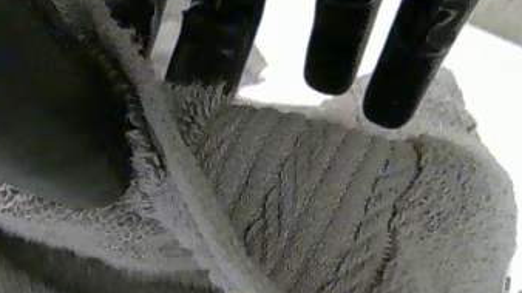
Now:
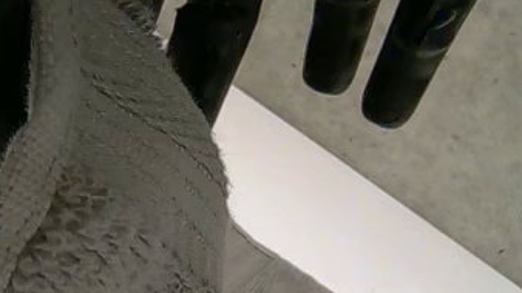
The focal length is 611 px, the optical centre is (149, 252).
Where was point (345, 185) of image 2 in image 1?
out of view
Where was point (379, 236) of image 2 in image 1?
out of view
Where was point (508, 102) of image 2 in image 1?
out of view
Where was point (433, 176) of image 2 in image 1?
out of view
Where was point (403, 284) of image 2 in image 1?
out of view
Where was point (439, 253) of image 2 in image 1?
out of view
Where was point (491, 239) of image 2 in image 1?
out of view
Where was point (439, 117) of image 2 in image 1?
out of view
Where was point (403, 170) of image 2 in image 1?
out of view
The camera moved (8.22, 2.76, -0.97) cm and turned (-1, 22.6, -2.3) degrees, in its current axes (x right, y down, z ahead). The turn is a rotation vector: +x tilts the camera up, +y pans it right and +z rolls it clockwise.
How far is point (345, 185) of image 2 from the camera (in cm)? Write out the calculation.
In image 1: out of view, so can't triangulate
Depth ≈ 62.1 cm
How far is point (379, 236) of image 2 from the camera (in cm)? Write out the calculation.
In image 1: out of view, so can't triangulate
Depth ≈ 56.2 cm
